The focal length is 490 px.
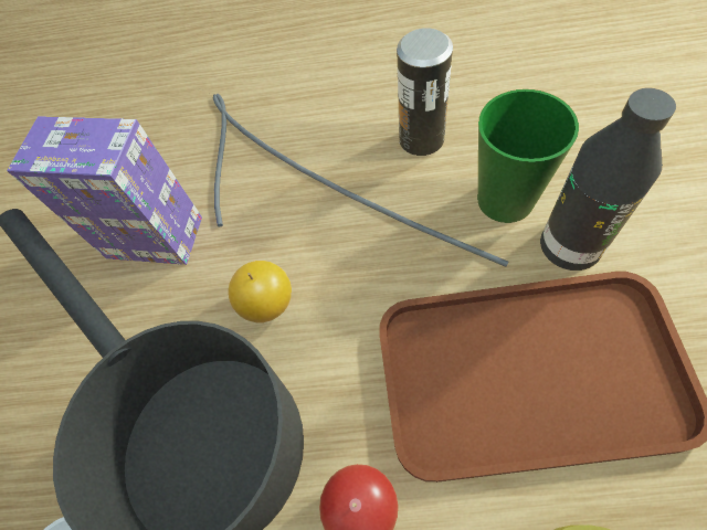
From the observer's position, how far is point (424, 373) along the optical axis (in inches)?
17.68

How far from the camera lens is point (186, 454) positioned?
0.436 meters

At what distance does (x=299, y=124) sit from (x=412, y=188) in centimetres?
17.3

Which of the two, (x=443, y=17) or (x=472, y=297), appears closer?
(x=472, y=297)

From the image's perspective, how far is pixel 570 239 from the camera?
1.460ft

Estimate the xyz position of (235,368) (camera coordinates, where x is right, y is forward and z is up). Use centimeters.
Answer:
(-11.3, 46.9, -9.9)

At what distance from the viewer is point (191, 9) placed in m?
0.750

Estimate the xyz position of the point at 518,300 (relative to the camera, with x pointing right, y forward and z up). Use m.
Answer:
(0.159, 0.473, -0.035)

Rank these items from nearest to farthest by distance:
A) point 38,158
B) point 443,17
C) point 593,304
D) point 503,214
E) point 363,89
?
point 38,158 < point 593,304 < point 503,214 < point 363,89 < point 443,17

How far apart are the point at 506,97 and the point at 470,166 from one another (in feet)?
0.372

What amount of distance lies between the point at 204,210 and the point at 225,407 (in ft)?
0.764

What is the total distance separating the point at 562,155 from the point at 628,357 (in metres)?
0.189

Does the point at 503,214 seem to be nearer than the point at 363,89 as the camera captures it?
Yes

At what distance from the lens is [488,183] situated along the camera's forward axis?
1.547 feet

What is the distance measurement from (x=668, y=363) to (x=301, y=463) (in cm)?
33.4

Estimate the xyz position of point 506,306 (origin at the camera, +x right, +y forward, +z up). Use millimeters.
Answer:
(147, 472, -40)

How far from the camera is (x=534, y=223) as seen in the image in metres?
0.515

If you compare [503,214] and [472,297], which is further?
[503,214]

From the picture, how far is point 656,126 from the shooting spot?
1.086 ft

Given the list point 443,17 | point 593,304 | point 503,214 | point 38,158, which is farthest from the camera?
point 443,17

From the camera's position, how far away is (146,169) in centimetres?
44.6

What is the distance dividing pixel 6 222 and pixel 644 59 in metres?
0.722

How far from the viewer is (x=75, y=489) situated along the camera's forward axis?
0.361m
